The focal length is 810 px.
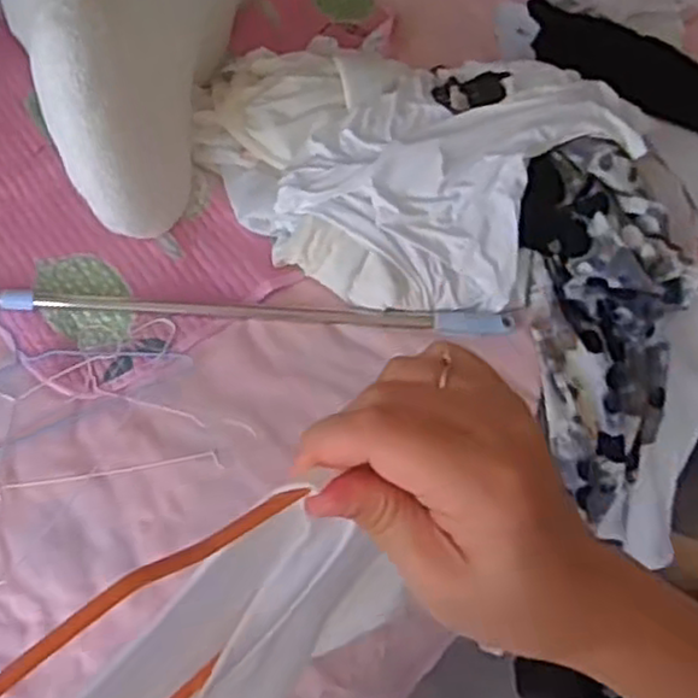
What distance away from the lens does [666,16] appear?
1.454 metres

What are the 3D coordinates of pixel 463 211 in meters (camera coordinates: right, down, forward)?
(0.137, -0.181, 1.086)

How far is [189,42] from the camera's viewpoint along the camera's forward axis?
1119 millimetres

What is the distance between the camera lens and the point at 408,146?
1075 millimetres

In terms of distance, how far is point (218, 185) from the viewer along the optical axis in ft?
3.763

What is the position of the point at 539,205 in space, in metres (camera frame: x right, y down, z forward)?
(0.231, -0.188, 1.095)

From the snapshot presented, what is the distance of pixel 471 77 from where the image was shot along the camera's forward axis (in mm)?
1180

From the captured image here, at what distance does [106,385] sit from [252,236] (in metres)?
0.294

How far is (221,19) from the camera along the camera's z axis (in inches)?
47.45

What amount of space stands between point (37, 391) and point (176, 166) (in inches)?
14.54

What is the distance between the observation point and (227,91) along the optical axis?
46.24 inches

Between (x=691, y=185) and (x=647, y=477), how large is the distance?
0.412 meters

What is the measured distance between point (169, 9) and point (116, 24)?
0.469 feet

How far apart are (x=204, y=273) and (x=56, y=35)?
0.358 m

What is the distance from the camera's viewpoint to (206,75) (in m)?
1.187

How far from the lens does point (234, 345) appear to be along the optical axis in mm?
1030

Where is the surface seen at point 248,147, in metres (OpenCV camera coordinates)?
(-0.148, -0.288, 1.126)
